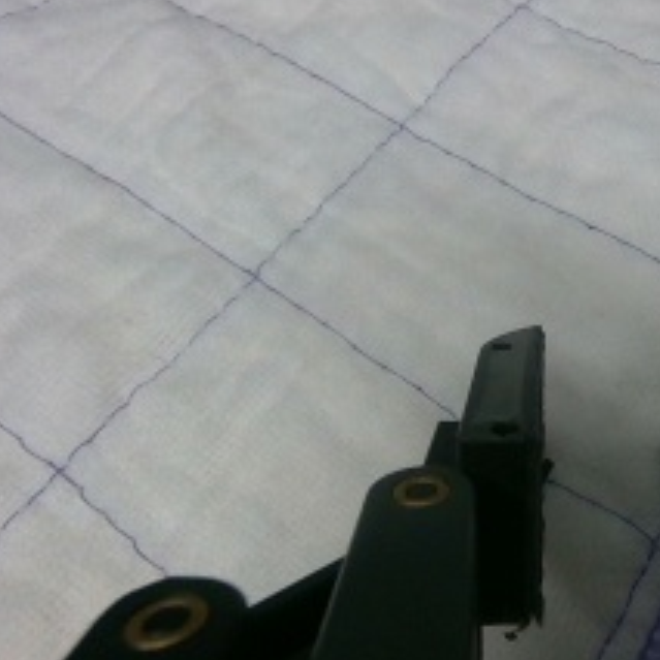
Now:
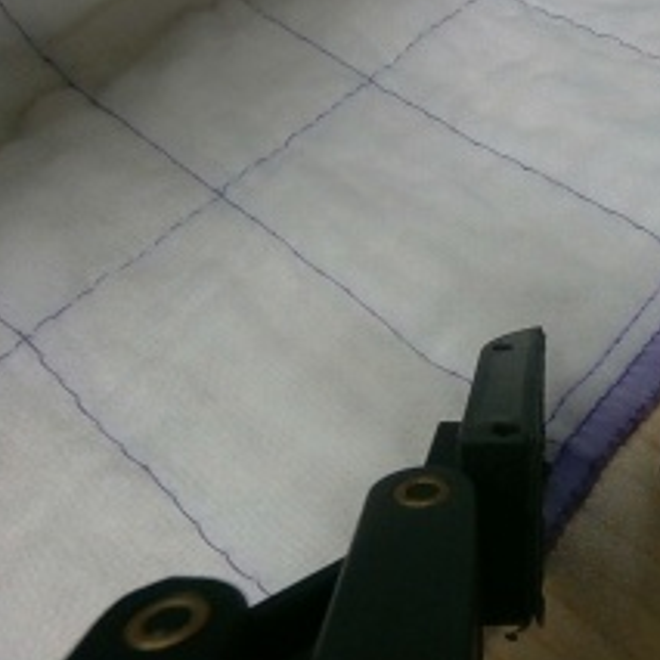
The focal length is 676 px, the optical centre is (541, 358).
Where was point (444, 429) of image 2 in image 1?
on the gripper
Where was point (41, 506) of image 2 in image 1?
out of view
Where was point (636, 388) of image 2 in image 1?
hidden
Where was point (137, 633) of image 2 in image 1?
on the gripper
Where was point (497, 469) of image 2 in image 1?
on the gripper
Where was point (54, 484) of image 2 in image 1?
out of view
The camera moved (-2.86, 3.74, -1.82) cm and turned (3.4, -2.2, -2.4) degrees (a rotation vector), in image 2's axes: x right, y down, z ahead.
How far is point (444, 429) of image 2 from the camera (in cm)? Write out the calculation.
In image 1: it moves with the camera, so can't triangulate
Depth by eye ≈ 9.0 cm
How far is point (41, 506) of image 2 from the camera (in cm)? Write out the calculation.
In image 1: out of view, so can't triangulate
Depth by eye ≈ 10.9 cm
